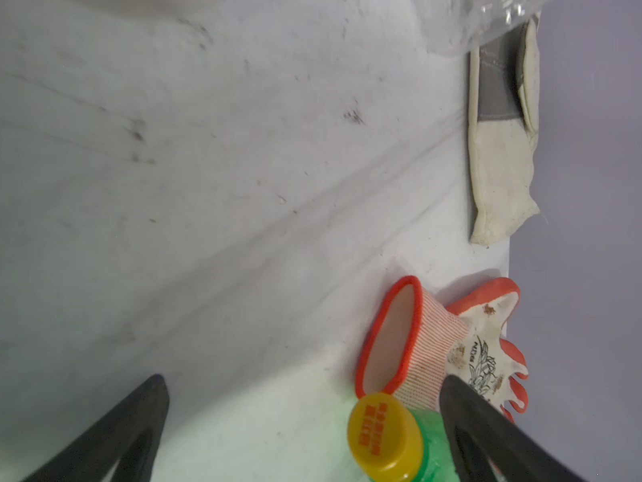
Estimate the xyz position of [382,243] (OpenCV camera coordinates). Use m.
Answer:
(0.035, 0.001, 0.158)

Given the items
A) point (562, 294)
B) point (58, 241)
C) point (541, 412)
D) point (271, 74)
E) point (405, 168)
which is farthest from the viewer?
point (541, 412)

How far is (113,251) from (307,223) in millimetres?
75

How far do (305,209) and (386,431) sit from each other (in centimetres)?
9.7

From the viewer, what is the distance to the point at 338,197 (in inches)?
5.37

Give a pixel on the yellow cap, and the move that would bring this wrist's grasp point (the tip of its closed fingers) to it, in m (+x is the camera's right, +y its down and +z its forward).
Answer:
[384,436], offset (0.033, 0.028, 0.023)

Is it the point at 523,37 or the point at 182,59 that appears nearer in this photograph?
the point at 182,59

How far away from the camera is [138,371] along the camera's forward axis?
0.090 meters

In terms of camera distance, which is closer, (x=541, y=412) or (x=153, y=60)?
(x=153, y=60)

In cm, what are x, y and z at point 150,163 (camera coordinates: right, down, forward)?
(-5.7, -2.4, 8.7)

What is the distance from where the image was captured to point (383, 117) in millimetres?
151

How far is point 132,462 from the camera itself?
7.8 centimetres

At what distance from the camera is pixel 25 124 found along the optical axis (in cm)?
6.9

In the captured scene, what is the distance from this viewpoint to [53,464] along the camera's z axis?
0.187 ft

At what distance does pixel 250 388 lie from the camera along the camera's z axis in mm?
116

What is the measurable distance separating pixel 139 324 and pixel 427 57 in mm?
201

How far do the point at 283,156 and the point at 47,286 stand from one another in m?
0.089

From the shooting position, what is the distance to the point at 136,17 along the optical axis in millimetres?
82
